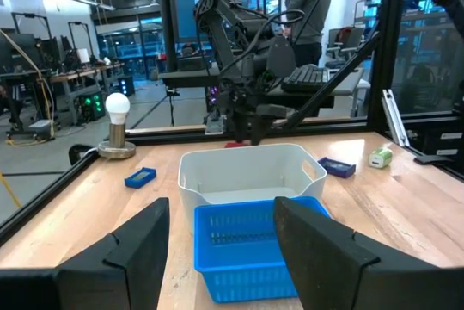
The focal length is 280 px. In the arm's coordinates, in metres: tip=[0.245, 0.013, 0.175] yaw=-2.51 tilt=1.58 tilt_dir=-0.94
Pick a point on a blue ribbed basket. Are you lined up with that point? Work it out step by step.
Blue ribbed basket: pixel (259, 272)
Going straight down, the gripper lands: below the image
Gap right in the image ≈ 0.036 m
Gap up in the image ≈ 0.106 m
Image right, in the arm's axes = (cos(yaw), sin(yaw)) = (cos(-2.51), sin(-2.51)) = (-0.807, -0.590)
Image up, in the arm's axes = (-sin(yaw), cos(yaw)) = (0.590, -0.807)
Move = gap right × image right + gap up × image up = 0.036 × (-0.807, -0.590) + 0.106 × (0.590, -0.807) = (0.033, -0.107) m
Target = tip + move = (0.245, 0.013) + (0.033, -0.107) = (0.278, -0.094) m
Distance to move = √(0.033² + (-0.107)²) = 0.112 m
Lined up (within 0.02 m)? 0.112 ≥ 0.02, so no
